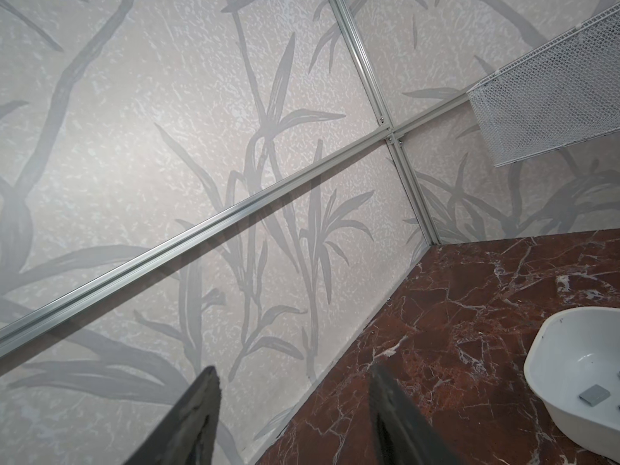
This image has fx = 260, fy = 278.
How far back from the lens is the spot at (441, 227)?

About 917 mm.

The spot at (180, 445) — depth?

About 63 mm.

Roughly how far is the spot at (222, 237) from the spot at (200, 203) in the actual scene?

About 76 mm.

Could you estimate how much farther the spot at (299, 137) is from the camera than the spot at (112, 421)?

About 287 mm.

